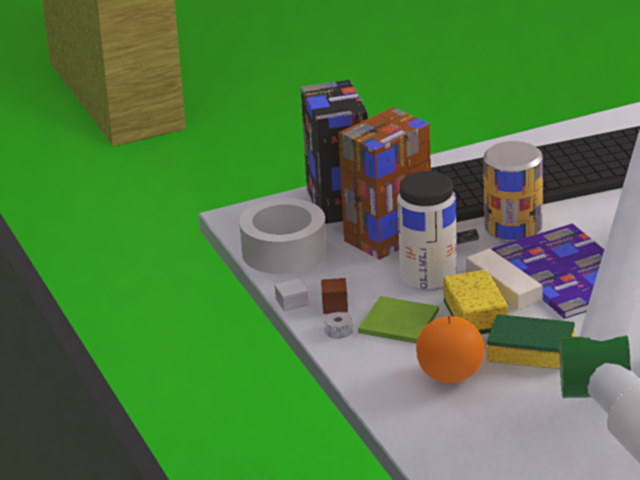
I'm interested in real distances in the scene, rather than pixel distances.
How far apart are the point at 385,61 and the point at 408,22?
0.214m

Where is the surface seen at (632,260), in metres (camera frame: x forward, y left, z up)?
(2.517, -0.334, -0.022)

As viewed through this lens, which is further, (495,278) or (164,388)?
(164,388)

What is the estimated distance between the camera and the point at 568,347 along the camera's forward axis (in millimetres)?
2477

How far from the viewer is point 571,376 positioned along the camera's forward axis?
2.470 metres

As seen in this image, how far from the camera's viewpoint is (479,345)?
2.704 meters

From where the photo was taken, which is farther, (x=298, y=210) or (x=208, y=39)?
(x=208, y=39)

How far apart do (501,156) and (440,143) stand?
2230 mm

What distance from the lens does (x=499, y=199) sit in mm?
2966

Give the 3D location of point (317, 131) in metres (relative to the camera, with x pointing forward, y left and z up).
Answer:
(2.988, 0.003, 0.137)

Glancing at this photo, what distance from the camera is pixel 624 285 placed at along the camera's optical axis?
250.7 cm

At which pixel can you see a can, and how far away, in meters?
(513,190), 2.953 meters

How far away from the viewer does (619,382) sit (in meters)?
2.447

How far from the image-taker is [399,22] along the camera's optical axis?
5725mm

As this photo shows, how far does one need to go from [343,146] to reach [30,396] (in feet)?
1.892

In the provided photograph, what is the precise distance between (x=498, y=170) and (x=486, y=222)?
8.9 cm

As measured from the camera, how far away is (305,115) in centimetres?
305.5

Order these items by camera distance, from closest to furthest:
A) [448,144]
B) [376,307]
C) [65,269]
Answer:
[376,307]
[65,269]
[448,144]
